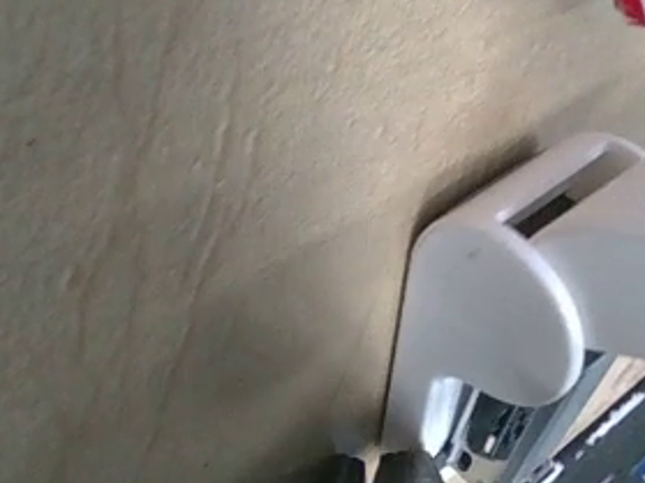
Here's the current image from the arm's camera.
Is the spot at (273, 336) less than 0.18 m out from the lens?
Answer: Yep
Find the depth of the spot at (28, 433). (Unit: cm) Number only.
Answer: 9.1
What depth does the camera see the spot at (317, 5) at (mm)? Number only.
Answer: 87
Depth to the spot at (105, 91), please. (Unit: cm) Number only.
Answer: 7.6
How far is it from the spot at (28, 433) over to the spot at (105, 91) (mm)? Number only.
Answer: 34
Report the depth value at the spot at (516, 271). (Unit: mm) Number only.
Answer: 110
